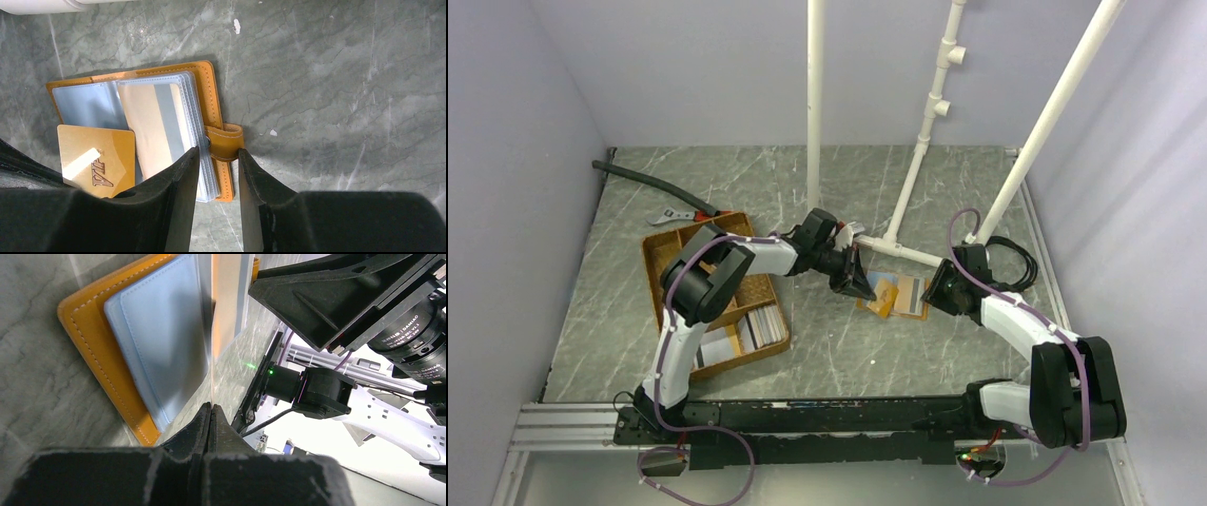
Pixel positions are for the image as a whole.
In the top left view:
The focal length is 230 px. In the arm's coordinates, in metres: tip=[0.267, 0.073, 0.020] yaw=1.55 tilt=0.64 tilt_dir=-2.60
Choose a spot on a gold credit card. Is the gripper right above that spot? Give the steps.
Gold credit card: at (97, 160)
Where the gripper would land: (218, 153)
Error right in the picture ≈ -0.094 m
Error up in the picture ≈ -0.016 m
Picture right, in the arm's axes = (cos(yaw), sin(yaw)) = (cos(1.55), sin(1.55)) = (0.021, 1.000)
Picture up, in the arm's axes = (-sin(yaw), cos(yaw)) = (-1.000, 0.021)
Move = error right × picture right + error up × picture up = -0.094 × (0.021, 1.000) + (-0.016) × (-1.000, 0.021) = (0.014, -0.094) m
Goal = tip + move = (0.267, 0.073) + (0.014, -0.094) = (0.281, -0.021) m
Distance to move = √(0.014² + (-0.094)²) = 0.095 m
Lined up (within 0.02 m)? 0.095 ≥ 0.02, so no
